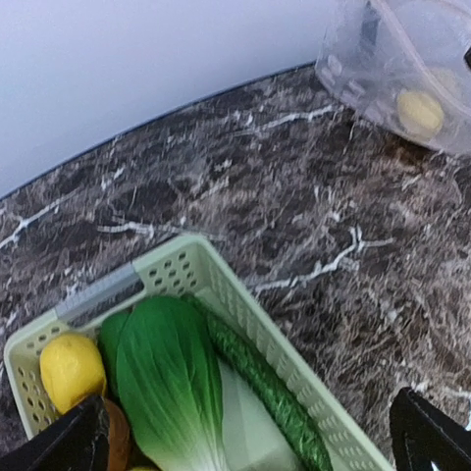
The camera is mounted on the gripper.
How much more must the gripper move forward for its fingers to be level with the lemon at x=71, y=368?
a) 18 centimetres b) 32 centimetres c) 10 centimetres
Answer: c)
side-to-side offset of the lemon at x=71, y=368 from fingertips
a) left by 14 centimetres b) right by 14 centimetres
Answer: a)
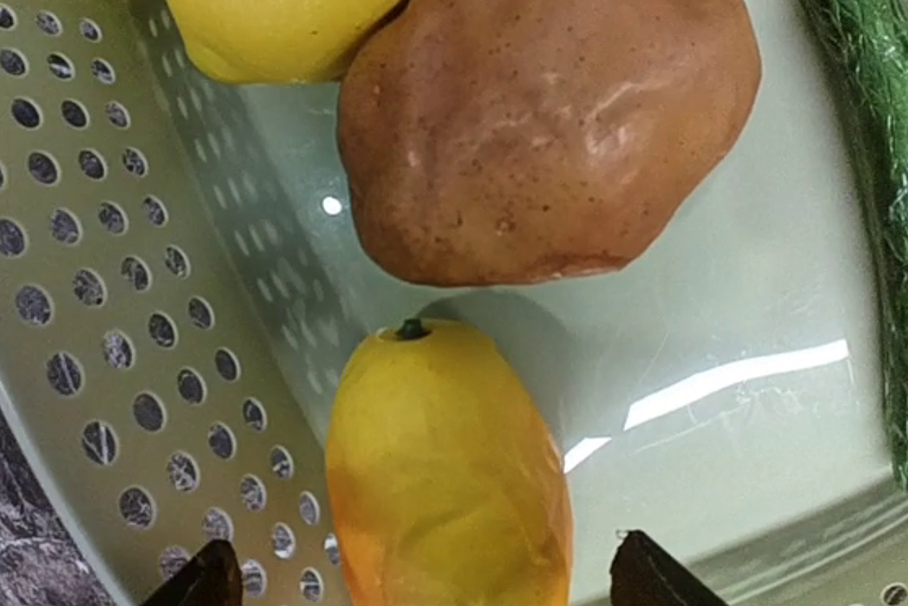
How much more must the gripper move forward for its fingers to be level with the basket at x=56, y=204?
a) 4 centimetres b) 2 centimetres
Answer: a)
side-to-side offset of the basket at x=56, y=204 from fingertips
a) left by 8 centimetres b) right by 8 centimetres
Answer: a)
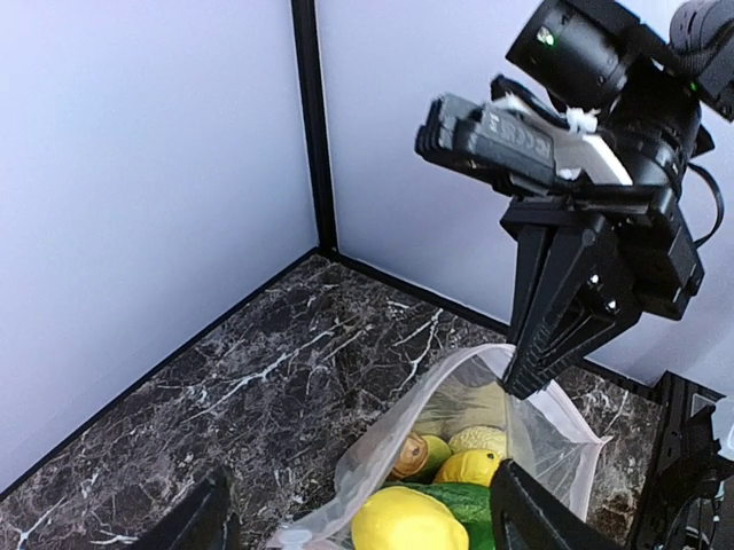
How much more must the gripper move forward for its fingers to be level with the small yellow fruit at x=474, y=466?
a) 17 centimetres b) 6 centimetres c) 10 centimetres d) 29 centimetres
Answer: a)
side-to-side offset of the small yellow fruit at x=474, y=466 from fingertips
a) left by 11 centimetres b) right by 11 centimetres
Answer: b)
